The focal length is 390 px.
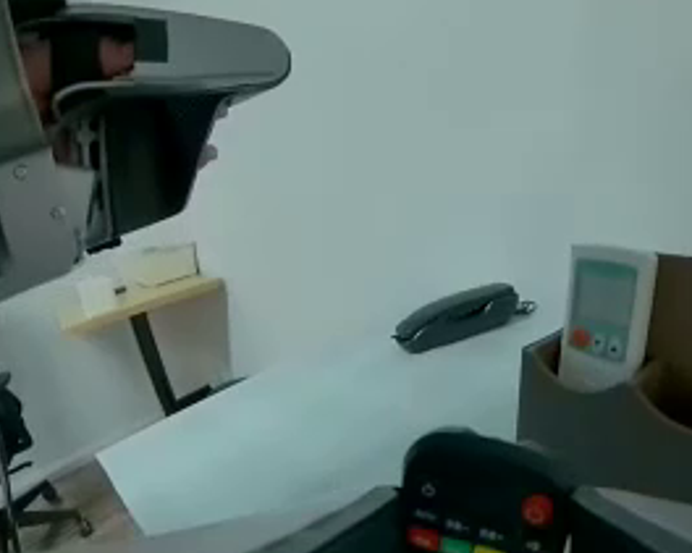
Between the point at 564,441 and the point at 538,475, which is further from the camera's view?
the point at 564,441

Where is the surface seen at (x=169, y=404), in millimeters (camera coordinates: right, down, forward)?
(-801, 546, 1766)

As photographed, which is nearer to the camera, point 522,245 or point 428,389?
point 428,389

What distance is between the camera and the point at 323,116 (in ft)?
3.071

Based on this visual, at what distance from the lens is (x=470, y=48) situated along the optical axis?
606 millimetres

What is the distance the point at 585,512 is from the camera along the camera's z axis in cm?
7.6

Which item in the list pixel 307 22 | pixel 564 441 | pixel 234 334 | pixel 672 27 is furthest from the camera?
pixel 234 334

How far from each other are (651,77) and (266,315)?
128.9cm

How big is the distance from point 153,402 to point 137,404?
94mm

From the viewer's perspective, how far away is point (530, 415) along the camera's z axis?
0.760 feet

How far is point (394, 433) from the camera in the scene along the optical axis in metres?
0.354

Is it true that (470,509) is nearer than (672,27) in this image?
Yes

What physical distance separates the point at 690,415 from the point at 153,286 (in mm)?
1831

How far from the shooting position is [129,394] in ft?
6.212

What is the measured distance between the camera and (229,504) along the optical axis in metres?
0.311

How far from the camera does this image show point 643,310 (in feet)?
0.594

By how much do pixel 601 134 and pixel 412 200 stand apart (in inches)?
15.40

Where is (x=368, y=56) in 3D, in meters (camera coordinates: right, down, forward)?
(0.024, -0.458, 0.787)

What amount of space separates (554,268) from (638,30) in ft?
1.291

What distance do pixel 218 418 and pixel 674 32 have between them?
753 mm

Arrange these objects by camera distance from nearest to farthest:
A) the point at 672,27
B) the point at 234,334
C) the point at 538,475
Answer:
the point at 538,475 → the point at 672,27 → the point at 234,334

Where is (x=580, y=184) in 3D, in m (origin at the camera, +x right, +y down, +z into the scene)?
(0.344, -0.146, 0.516)

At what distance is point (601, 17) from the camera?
428mm
